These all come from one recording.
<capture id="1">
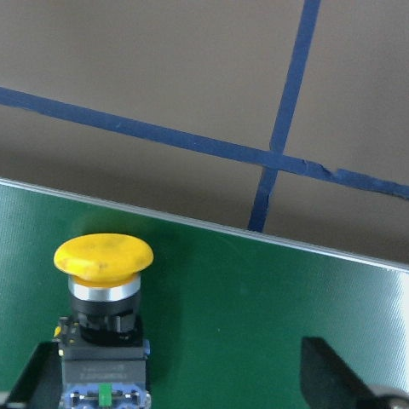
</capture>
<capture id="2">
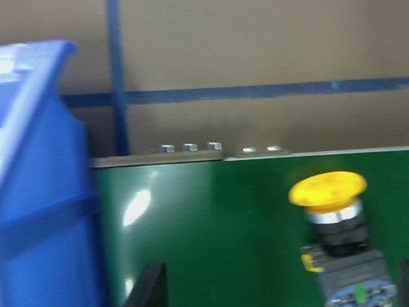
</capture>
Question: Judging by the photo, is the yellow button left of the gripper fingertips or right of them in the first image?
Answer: Left.

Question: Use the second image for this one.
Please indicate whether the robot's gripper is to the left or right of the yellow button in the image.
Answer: Left.

